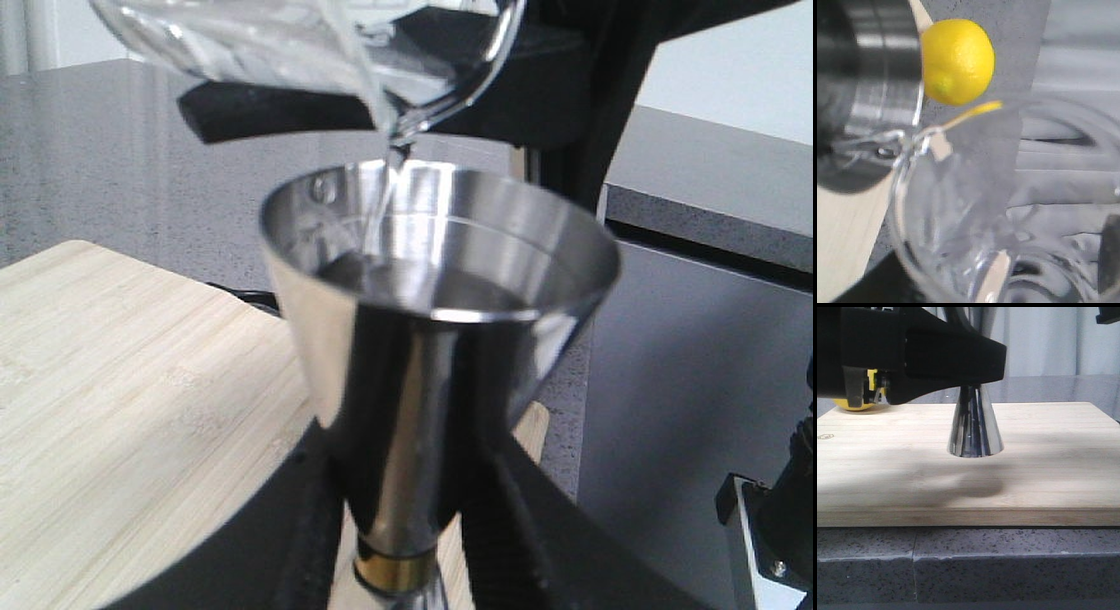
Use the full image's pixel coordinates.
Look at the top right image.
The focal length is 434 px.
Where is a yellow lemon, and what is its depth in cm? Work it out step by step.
Pixel: (957, 61)
Edges: (956, 19), (962, 105)
Size in the image = √((962 - 956)² + (105 - 19)²) = 86 px
Real size ≈ 6.9 cm
Depth = focal length · real size / size in the image = 434 · 6.9 / 86 = 34.8 cm
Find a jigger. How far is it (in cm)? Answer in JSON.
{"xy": [829, 59], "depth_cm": 9.1}
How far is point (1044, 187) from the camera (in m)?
0.13
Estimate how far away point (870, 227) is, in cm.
33.1
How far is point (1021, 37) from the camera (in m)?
0.68
